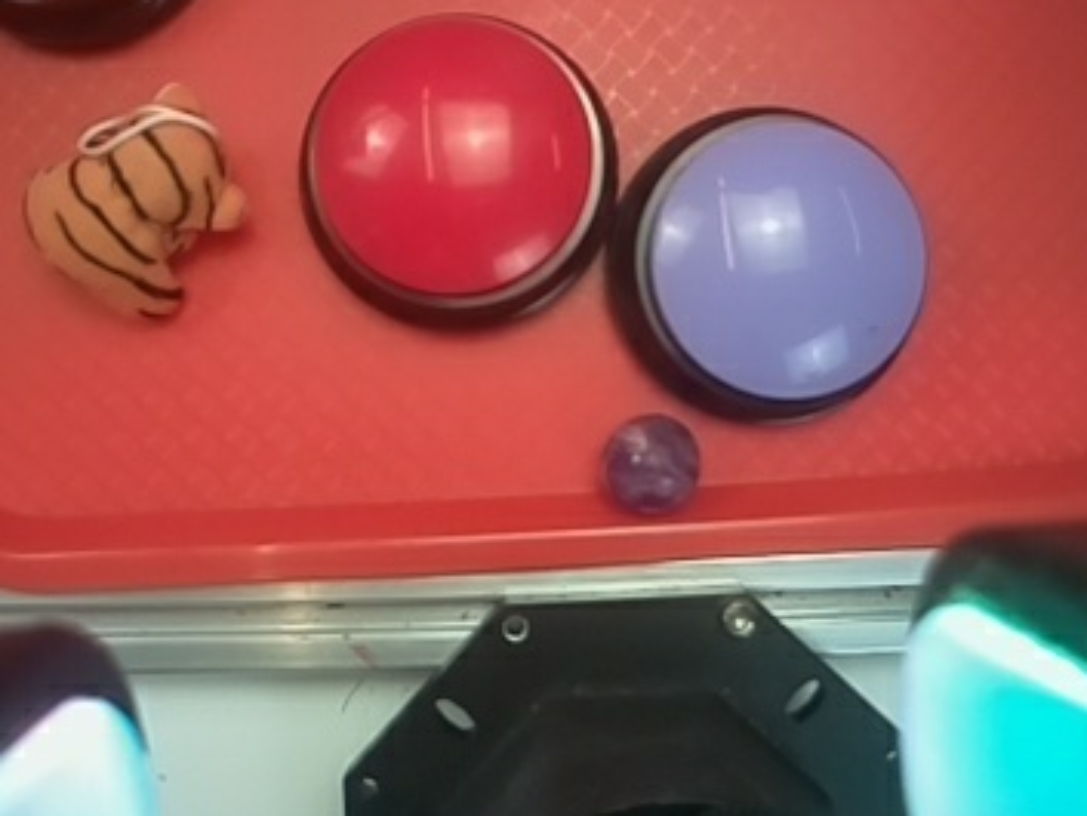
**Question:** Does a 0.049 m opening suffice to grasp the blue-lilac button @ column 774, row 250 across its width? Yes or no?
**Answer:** no

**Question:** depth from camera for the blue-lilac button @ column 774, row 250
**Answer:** 260 mm

